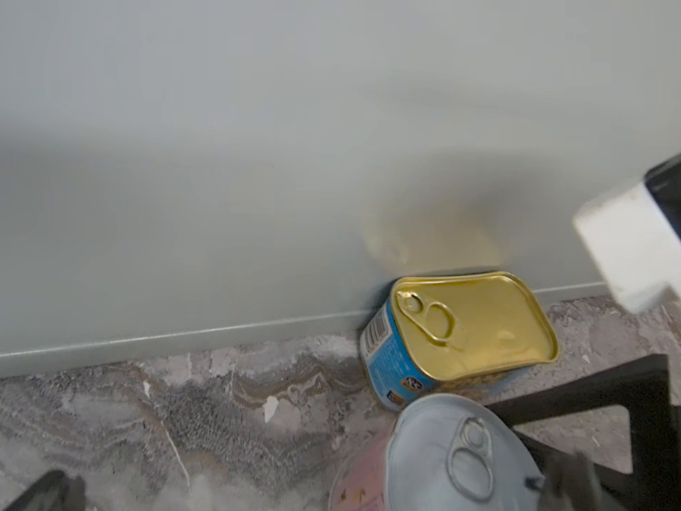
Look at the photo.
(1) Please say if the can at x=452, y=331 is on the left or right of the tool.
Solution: Right
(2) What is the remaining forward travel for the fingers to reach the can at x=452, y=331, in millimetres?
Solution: 134 millimetres
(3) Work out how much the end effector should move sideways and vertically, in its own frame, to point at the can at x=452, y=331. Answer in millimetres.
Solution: Right by 79 millimetres / down by 72 millimetres
